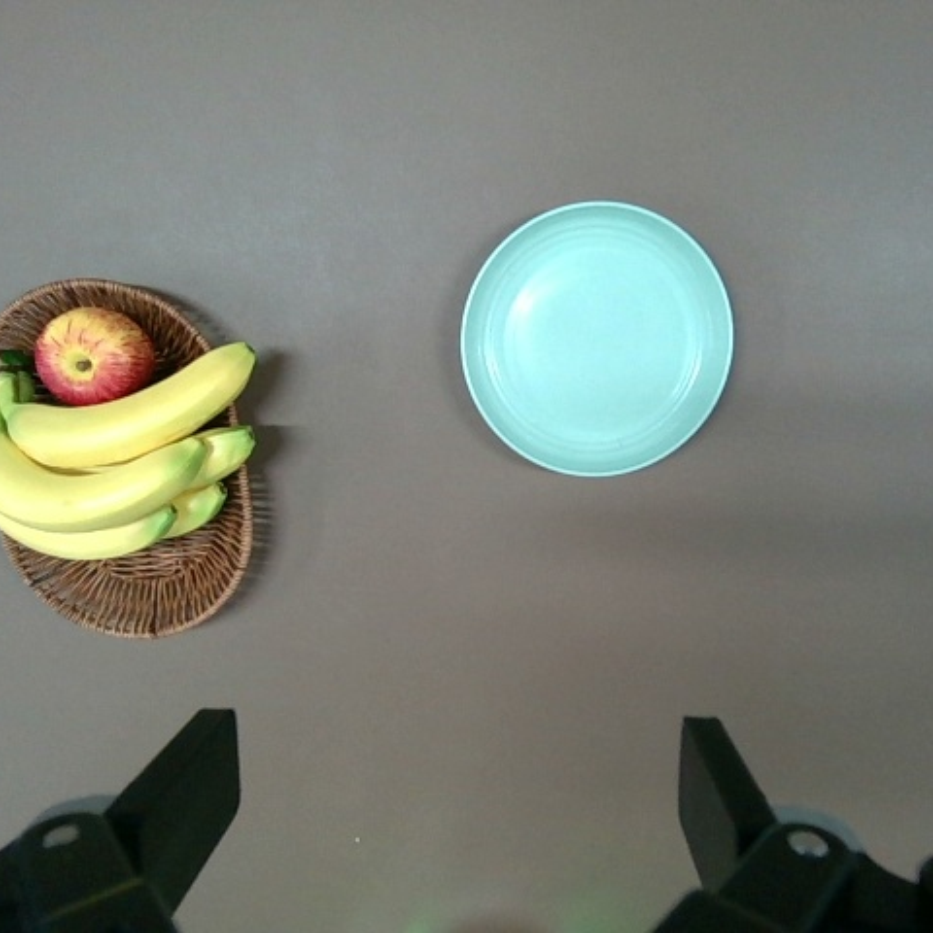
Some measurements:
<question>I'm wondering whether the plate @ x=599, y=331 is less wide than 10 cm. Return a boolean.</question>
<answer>False</answer>
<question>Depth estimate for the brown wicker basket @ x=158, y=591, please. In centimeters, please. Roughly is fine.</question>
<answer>61 cm.</answer>
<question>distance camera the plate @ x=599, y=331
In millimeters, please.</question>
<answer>565 mm.</answer>
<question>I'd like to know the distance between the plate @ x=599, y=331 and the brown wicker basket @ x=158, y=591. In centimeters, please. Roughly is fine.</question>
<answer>41 cm.</answer>
